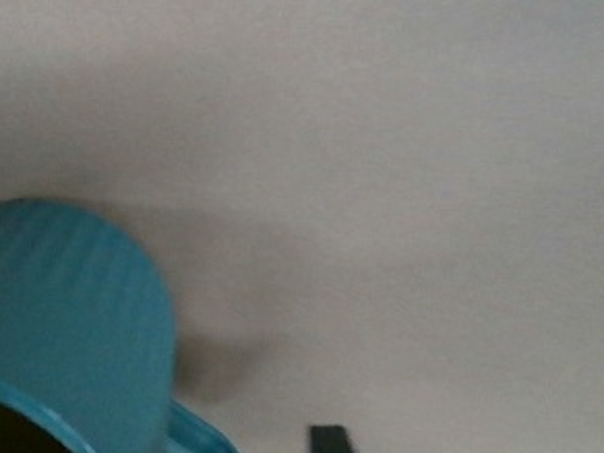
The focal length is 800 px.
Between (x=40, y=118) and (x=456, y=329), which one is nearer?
(x=40, y=118)

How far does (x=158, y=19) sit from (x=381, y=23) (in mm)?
55

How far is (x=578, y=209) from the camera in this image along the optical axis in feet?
0.712

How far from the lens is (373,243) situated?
0.710 ft

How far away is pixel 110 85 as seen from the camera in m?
0.197

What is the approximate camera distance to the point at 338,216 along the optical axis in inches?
8.40

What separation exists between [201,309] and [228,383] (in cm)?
2.3

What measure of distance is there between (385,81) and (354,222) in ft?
0.123

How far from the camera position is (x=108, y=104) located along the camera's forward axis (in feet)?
0.651

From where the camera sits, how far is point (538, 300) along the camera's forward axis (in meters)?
0.225

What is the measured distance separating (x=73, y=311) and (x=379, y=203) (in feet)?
0.291

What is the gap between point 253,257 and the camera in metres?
0.215

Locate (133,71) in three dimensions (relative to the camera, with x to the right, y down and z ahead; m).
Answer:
(-0.042, -0.039, 0.197)

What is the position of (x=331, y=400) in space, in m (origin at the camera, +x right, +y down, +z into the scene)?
(0.008, 0.048, 0.230)

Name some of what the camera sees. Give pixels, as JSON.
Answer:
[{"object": "cup", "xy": [19, 414]}]

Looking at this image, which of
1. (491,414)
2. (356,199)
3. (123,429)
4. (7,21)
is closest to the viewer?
(123,429)

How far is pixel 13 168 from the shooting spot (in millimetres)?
202

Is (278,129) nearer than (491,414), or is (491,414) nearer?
(278,129)
